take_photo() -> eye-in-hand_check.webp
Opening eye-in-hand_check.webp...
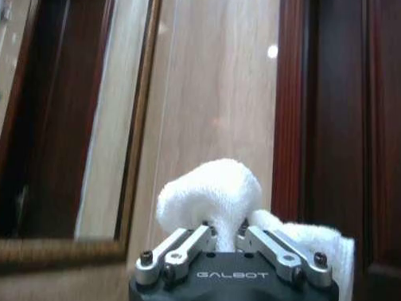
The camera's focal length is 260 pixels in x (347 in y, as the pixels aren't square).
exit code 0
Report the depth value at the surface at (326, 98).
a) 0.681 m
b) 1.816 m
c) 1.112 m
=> a
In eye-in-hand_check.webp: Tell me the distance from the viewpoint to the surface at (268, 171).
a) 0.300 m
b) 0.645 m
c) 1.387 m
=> b
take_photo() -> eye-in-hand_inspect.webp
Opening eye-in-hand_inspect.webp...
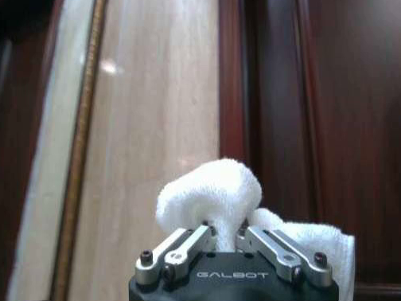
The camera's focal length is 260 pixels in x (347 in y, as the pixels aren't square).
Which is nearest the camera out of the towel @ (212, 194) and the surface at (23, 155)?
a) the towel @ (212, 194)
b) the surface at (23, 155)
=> a
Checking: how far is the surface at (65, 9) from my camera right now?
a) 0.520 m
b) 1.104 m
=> b
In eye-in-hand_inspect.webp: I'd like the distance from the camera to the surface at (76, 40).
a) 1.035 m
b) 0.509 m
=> a
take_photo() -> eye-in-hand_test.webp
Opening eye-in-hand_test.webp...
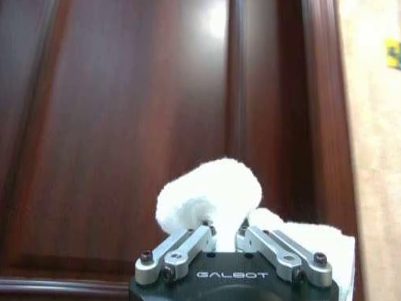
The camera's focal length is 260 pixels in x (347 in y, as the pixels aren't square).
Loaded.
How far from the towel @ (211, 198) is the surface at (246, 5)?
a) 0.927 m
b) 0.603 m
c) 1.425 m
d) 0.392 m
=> b
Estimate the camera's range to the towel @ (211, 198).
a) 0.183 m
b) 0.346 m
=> a
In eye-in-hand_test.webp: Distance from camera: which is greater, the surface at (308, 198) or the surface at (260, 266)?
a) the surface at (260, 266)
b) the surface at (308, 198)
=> b
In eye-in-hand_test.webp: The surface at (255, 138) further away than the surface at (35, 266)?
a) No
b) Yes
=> b
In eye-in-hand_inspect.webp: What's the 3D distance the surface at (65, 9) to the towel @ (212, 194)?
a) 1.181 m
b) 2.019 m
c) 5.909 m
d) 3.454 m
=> a
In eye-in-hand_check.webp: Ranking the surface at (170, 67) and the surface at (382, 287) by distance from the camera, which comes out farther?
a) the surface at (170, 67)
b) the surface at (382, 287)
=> a
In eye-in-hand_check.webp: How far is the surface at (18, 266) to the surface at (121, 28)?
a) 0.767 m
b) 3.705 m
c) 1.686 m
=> a
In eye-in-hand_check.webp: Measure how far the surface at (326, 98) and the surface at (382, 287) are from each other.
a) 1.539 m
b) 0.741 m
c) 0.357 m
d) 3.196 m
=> c
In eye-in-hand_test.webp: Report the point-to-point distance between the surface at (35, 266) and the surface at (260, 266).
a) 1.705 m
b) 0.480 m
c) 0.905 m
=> b
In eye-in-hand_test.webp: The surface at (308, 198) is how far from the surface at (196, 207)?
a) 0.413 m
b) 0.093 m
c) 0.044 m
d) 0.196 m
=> a
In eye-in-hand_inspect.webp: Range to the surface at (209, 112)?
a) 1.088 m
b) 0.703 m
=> b
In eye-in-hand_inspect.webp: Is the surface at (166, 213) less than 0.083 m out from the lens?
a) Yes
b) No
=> b
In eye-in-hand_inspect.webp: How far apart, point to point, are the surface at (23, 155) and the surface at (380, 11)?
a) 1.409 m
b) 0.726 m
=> a
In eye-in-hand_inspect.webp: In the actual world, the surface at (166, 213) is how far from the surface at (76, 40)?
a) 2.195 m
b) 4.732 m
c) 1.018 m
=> c
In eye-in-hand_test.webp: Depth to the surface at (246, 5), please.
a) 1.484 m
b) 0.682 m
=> b
